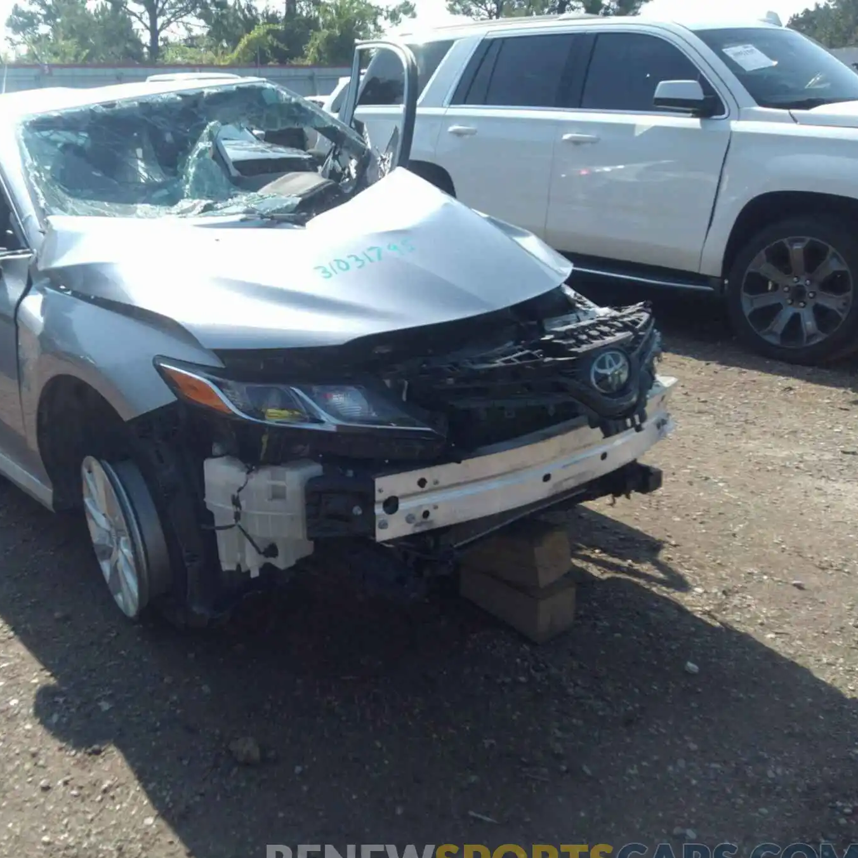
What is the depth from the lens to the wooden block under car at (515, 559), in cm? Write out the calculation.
Edges: (460, 570), (567, 534)
True size across the line of sight ≈ 37.4 cm
Size in pixels = √((567 - 460)² + (570 - 534)²) = 113 px
Focal length ≈ 980 px
Depth = focal length × true size / size in pixels = 980 × 37.4 / 113 = 324.4 cm
